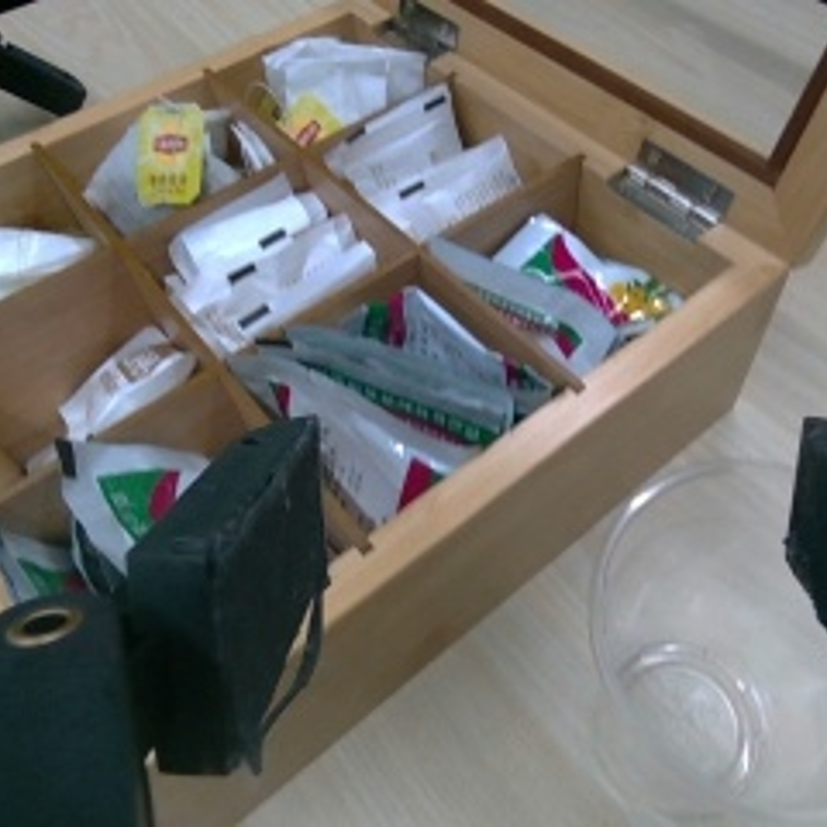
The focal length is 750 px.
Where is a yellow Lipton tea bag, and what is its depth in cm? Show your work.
Pixel: (170, 125)
Edge pixels: (170, 105), (170, 205)
Span in pixels = 205 - 105 = 100 px
Physical span ≈ 3.3 cm
Distance = focal length · physical span / span in pixels = 750 · 3.3 / 100 = 24.8 cm
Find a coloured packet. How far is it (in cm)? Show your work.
Pixel: (408, 322)
Edge pixels: (370, 304), (550, 392)
Span in pixels = √((550 - 370)² + (392 - 304)²) = 200 px
Physical span ≈ 5.9 cm
Distance = focal length · physical span / span in pixels = 750 · 5.9 / 200 = 22.1 cm
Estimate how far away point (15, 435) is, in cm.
25.6
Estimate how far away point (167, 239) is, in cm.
24.7
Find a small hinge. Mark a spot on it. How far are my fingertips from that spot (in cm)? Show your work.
Where the fingertips would meet: at (550, 456), depth ≈ 11.2 cm
Small hinge: at (687, 201), depth ≈ 24.3 cm
Forward = object depth - fingertip depth = 24.3 - 11.2 = 13.1 cm
Right of the fingertips ≈ 5.5 cm
Down from the fingertips ≈ -7.5 cm
Straight-line distance = √(forward² + right² + down²) = √(13.1² + 5.5² + (-7.5)²) = 16.1 cm
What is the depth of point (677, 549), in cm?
25.3
